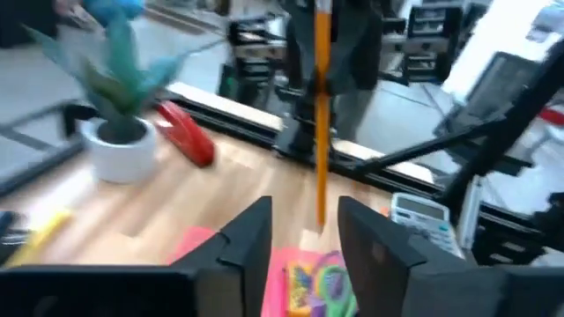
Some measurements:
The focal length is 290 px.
> Would a rule saying the gripper must be to the right of the potted plant, in the camera's view, be satisfied?
Yes
> Would turning the camera left swing it away from or toward the potted plant?
Toward
